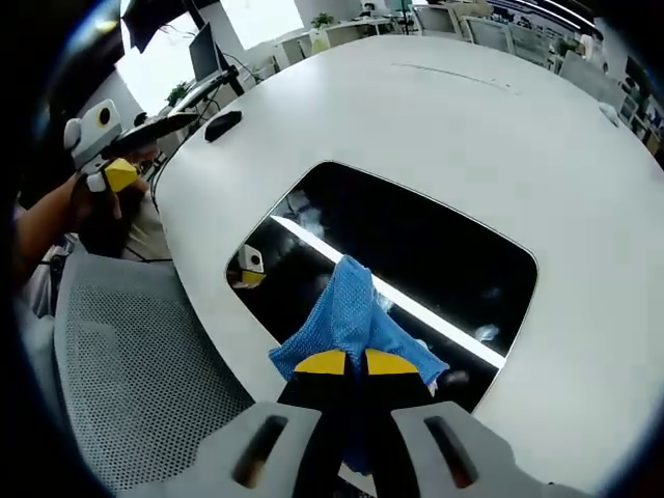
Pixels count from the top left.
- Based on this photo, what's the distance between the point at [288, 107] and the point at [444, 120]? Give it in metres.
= 0.284
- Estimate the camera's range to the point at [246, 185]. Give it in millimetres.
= 246
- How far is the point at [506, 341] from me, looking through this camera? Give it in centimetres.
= 10.4
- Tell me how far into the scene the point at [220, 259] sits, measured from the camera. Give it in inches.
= 7.9
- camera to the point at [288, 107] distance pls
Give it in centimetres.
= 34.1
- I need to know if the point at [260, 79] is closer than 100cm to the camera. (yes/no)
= No
